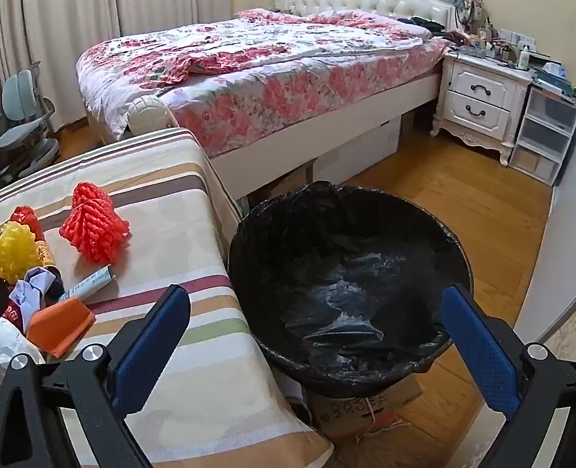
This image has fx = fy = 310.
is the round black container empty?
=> yes, there's nothing visible inside it apart from the black lining.
The point @ (365, 408) or the point at (533, 79), farther from camera?
=> The point at (533, 79).
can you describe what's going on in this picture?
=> a gripper with two blue-padded fingers is reaching over a striped surface with a pile of colorful crumpled items on the left. next to it is a big round black container, open at the top. behind that there's a bed with a pink and white floral cover and a white cabinet with drawers.
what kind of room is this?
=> it looks like a bedroom with a wooden-looking floor.
